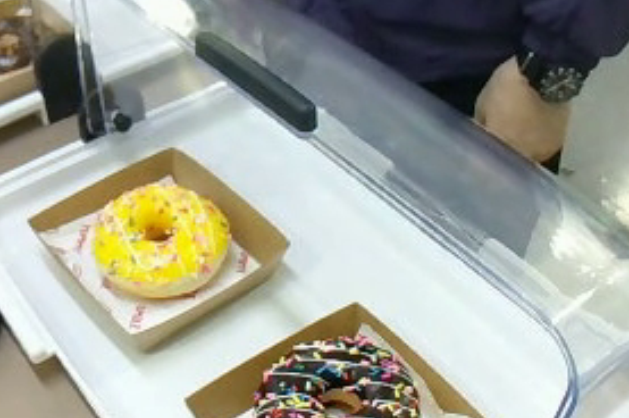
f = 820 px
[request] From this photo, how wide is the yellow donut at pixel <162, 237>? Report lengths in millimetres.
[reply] around 91 millimetres
